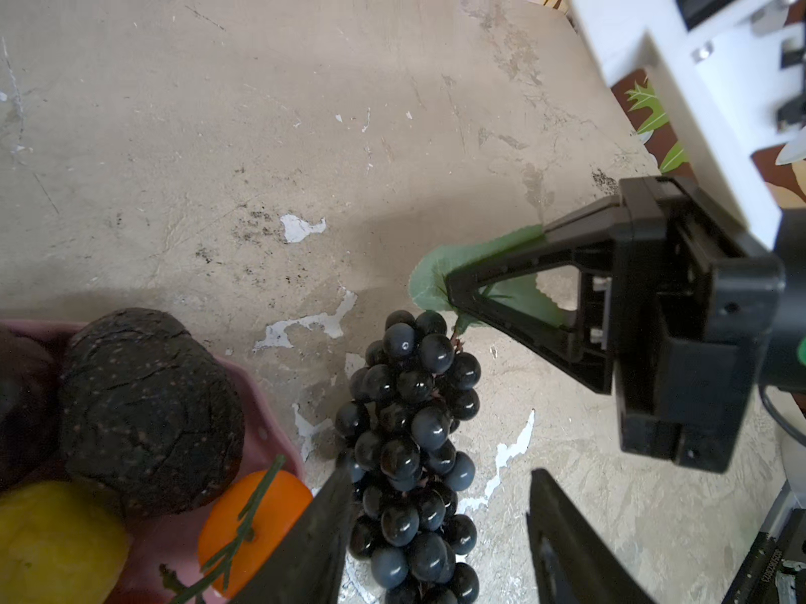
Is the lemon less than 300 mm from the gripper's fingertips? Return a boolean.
true
